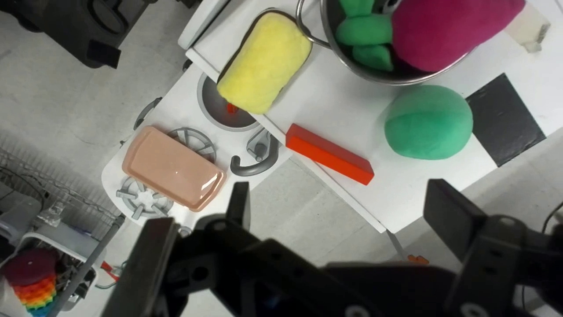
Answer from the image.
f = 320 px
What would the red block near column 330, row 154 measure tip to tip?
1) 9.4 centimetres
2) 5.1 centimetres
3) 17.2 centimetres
1
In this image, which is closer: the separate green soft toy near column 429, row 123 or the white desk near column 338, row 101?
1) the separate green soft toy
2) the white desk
1
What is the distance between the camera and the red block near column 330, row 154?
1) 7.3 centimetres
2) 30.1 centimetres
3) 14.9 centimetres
2
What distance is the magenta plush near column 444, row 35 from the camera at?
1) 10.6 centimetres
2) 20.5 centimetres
2
